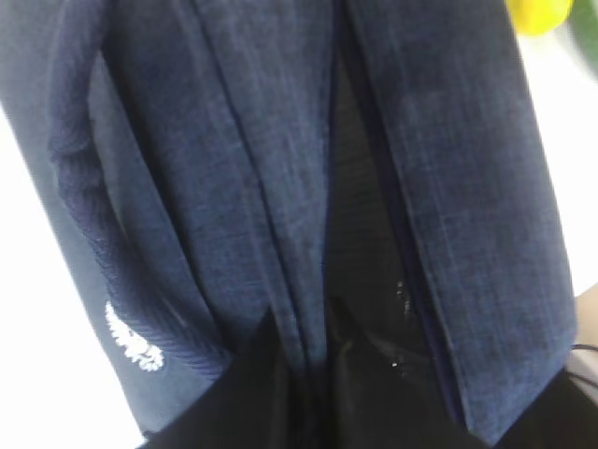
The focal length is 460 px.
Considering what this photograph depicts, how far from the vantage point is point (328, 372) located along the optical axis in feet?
0.280

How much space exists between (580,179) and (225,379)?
341mm

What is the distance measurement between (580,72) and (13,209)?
385 millimetres

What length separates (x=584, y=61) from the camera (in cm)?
33.1

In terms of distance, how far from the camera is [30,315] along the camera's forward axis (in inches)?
10.84

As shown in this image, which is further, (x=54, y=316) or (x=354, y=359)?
(x=54, y=316)

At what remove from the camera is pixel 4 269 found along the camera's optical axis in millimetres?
271

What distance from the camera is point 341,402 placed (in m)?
0.073

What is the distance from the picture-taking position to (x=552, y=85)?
328 mm

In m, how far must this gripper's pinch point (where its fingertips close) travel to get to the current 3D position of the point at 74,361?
0.220

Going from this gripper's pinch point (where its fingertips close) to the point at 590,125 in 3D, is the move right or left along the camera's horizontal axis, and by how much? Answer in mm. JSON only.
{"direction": "right", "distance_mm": 209}

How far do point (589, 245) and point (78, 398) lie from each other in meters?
0.365

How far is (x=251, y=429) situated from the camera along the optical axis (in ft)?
0.212

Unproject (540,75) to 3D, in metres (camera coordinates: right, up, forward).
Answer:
(0.169, 0.094, 0.325)

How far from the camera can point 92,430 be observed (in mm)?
285

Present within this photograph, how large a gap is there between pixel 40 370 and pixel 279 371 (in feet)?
0.843

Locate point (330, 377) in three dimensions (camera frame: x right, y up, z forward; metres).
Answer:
(0.006, -0.031, 0.084)

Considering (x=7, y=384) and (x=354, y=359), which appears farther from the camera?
(x=7, y=384)

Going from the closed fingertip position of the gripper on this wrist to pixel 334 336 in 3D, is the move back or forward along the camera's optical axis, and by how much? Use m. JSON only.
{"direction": "back", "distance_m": 0.025}

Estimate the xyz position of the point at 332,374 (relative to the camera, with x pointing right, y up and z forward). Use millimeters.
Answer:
(6, -30, 84)

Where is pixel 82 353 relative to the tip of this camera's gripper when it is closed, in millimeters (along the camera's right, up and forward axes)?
(-134, -52, 162)

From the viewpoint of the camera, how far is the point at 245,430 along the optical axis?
65 millimetres

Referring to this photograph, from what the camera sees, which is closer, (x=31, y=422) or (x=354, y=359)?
(x=354, y=359)

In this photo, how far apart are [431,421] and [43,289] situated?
0.269m

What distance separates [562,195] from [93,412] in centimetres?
34.7
